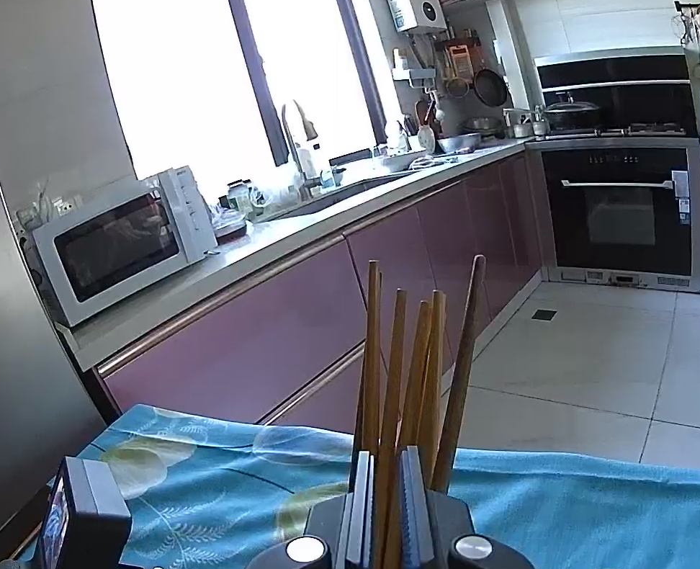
In this picture, how far from the camera is the microwave near 121,247? -> 0.95 metres
i need the depth for the oven near 621,211 -> 1.91 metres
The spot at pixel 571,84 closer than the spot at pixel 676,433? -> No
Compare the depth of the spot at pixel 554,145 and the spot at pixel 278,354. Which is farther? -> The spot at pixel 554,145
Less than 1 metre from the camera: is that where the spot at pixel 524,374 is? -> No
Give me the depth of the spot at pixel 69,360. -> 0.63 metres
